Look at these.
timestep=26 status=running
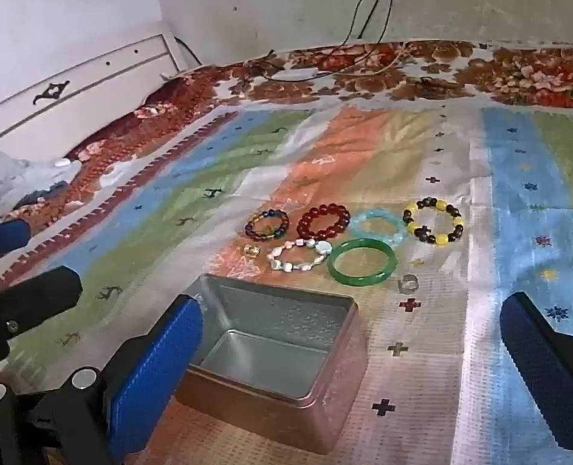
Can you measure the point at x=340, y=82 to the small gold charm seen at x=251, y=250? 710 mm.
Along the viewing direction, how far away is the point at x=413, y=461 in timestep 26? 199 mm.
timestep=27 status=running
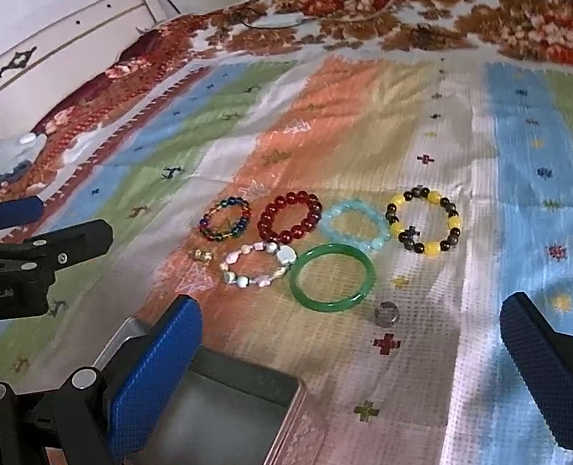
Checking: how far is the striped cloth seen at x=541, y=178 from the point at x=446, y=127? 149 mm.
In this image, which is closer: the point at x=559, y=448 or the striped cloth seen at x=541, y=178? The point at x=559, y=448.
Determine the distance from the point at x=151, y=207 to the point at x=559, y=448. 485 mm.
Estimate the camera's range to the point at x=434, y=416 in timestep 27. 205 mm.
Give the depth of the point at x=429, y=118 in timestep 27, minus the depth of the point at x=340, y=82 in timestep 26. -509 mm.
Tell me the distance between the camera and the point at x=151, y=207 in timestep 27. 460 mm.
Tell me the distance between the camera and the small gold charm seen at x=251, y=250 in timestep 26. 450 mm.
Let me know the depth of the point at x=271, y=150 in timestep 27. 493 mm.
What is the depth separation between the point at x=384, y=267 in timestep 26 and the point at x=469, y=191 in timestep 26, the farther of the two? 65 mm.
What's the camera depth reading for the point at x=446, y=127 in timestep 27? 439 mm.
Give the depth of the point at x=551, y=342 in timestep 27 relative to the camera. 74 mm.
